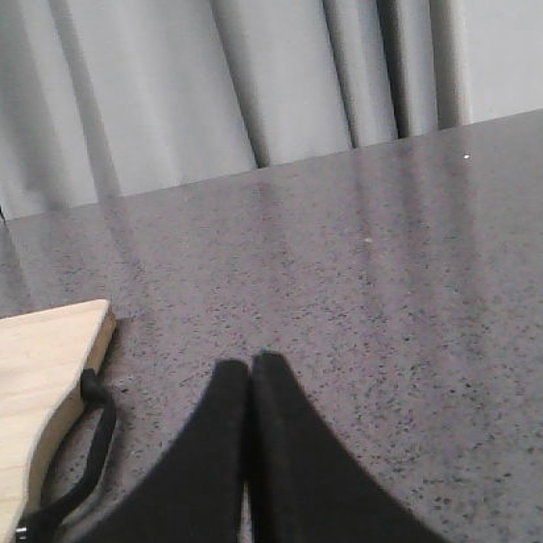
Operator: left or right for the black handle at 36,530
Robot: Confirmed: left.
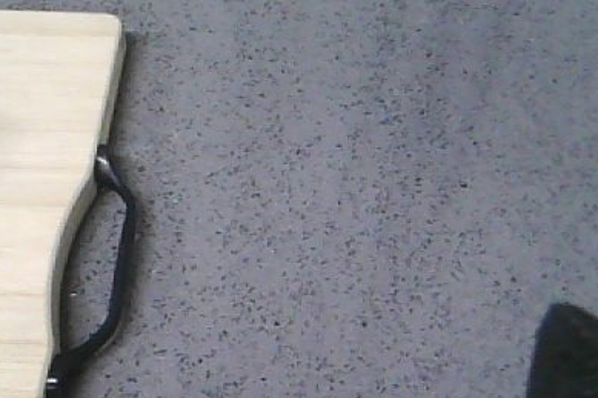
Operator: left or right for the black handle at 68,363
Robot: Confirmed: left.
